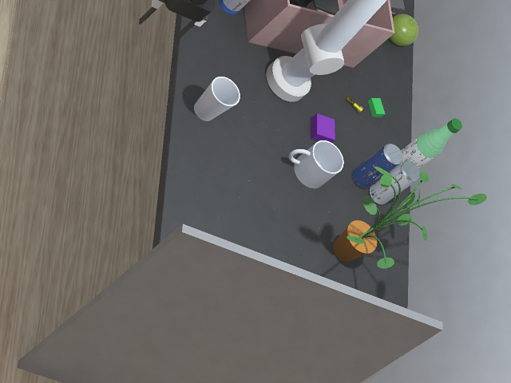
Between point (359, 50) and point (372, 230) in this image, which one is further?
point (359, 50)

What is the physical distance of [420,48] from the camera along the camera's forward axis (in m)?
5.647

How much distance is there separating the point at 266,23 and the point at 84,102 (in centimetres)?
74.2

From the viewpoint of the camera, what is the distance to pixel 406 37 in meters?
4.976

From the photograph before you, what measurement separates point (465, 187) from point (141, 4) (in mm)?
1029

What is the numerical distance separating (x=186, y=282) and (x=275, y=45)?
2.237 feet

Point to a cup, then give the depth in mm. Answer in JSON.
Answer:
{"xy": [217, 99], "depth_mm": 4489}

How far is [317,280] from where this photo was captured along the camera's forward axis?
437.9 cm

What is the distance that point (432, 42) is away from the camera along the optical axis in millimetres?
5598

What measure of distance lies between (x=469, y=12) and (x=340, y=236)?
1.127m

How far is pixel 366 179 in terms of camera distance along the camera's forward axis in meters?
4.711

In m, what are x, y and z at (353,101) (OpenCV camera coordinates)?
(0.231, -0.212, 4.839)

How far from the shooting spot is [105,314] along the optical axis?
454.8 centimetres

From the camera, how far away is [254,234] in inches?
177.15

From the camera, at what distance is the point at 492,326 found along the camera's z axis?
4866 mm

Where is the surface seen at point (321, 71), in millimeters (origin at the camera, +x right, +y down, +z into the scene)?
(149, -273, 4645)

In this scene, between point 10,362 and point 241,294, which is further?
point 10,362

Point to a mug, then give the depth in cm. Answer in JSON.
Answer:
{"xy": [317, 163], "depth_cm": 459.1}

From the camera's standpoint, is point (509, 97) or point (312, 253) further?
point (509, 97)
